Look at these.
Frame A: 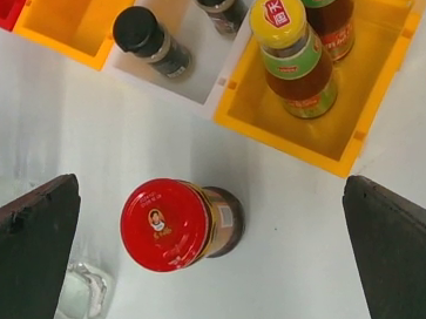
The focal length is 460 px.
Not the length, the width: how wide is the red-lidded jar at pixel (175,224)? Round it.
0.06 m.

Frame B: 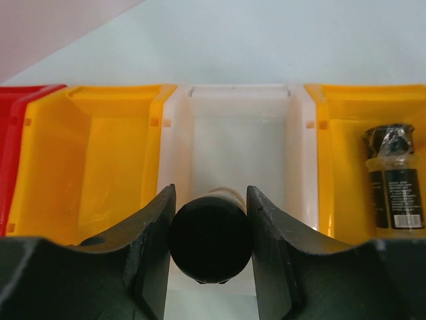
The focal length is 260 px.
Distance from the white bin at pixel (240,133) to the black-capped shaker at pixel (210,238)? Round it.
0.17 m.

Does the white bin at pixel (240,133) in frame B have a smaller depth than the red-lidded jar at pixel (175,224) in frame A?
Yes.

